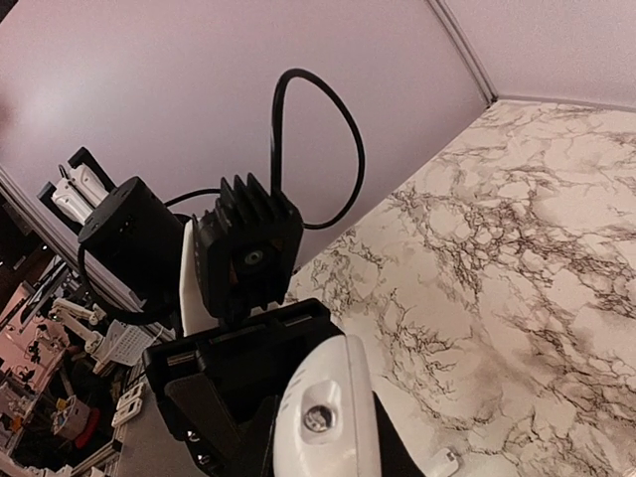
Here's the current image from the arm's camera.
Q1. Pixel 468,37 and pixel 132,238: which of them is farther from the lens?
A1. Pixel 468,37

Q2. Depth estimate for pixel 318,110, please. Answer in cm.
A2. Approximately 68.5 cm

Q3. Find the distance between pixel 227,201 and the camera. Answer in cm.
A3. Approximately 11.3 cm

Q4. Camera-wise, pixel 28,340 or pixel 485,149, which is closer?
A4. Pixel 485,149

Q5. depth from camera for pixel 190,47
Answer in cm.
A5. Approximately 58.7 cm

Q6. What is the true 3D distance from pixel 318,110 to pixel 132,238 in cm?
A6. Approximately 58.6 cm

